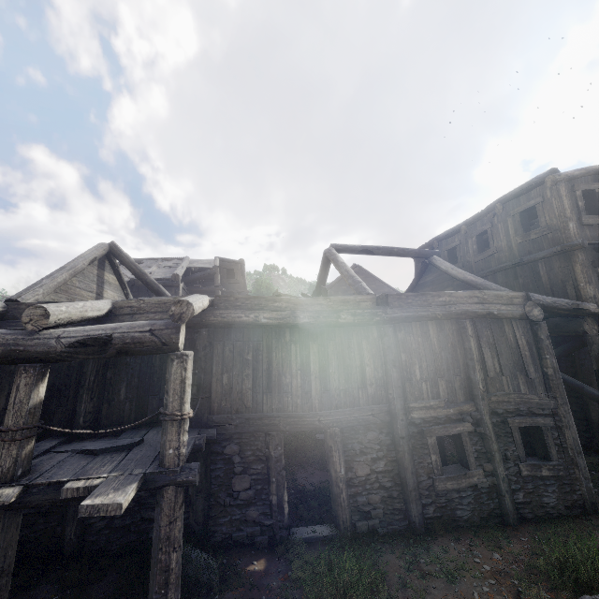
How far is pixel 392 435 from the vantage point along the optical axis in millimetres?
7457

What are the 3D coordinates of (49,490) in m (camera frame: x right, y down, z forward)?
(-3.66, 2.80, 4.38)

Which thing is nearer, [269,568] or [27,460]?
[27,460]

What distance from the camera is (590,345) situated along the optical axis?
9148 millimetres

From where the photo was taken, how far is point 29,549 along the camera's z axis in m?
5.93

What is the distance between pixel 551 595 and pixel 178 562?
638 cm

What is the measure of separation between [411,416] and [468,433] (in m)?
1.68

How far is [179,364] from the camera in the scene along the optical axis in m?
4.98

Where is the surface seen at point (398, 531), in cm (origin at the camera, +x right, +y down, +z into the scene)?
(231, 542, 700)

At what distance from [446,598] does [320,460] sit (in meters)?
6.07

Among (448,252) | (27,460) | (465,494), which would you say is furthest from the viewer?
(448,252)

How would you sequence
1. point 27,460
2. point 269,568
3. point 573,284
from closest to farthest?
point 27,460
point 269,568
point 573,284

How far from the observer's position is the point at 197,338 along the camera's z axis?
719cm

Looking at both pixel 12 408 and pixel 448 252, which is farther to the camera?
pixel 448 252

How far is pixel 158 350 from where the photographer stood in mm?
5031

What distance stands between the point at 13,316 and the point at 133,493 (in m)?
5.44

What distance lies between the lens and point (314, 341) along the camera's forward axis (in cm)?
777

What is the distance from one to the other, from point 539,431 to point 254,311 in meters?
8.45

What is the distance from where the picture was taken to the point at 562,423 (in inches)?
324

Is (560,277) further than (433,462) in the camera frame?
Yes

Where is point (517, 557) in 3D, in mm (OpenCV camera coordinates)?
(4524, 5361, 6227)

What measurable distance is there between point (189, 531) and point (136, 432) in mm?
2428

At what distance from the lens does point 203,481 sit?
661 cm
